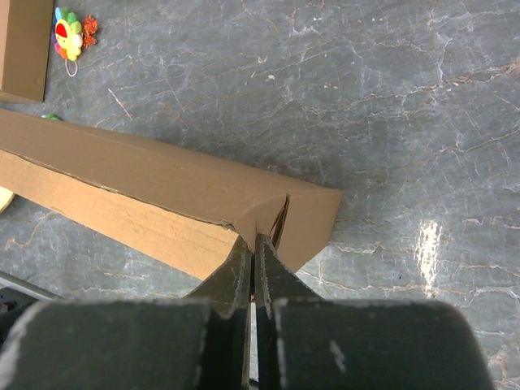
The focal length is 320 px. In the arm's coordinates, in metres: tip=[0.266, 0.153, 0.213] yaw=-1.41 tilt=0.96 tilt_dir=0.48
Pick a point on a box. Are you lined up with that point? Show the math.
Box: at (177, 203)
Spot straight below the gripper: (289, 231)
Gap right in the picture ≈ -0.041 m
Gap up in the picture ≈ 0.018 m
Picture right, in the arm's axes = (cos(yaw), sin(yaw)) = (cos(-1.41), sin(-1.41)) = (0.160, -0.987)
Picture up, in the arm's axes = (-sin(yaw), cos(yaw)) = (0.987, 0.160)
Move = gap right · picture right + gap up · picture up = -0.041 · (0.160, -0.987) + 0.018 · (0.987, 0.160) = (0.011, 0.043) m
New position = tip + move = (0.266, 0.153) + (0.011, 0.043) = (0.277, 0.196) m
Distance to move = √(0.011² + 0.043²) = 0.044 m
Lined up (within 0.02 m)? 0.044 ≥ 0.02, so no
